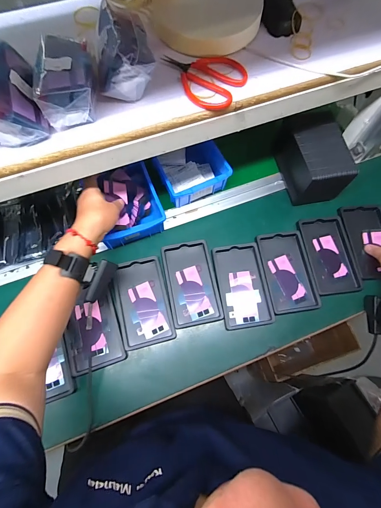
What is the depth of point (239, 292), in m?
0.51
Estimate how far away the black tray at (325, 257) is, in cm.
54.2
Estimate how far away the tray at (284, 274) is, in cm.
52.2
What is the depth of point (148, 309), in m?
0.49
